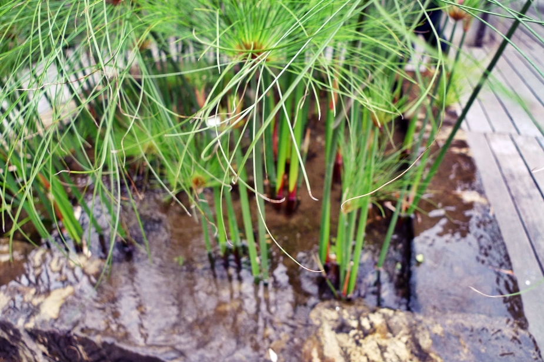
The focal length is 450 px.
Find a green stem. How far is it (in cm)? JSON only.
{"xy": [262, 207], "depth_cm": 113.0}
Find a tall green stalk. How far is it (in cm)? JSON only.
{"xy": [246, 213], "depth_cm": 114.8}
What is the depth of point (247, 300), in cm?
123.5
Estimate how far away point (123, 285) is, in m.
1.240
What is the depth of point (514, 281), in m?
1.188
